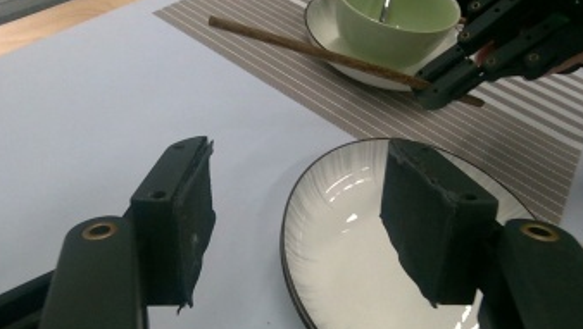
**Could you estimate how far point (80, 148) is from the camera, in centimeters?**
about 28.7 cm

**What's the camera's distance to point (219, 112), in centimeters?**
about 33.7 cm

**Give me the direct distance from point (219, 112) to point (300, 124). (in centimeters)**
about 7.4 cm

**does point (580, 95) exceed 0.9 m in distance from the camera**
nope

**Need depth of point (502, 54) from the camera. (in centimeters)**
about 24.1 cm

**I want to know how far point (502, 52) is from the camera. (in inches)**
about 9.5 in

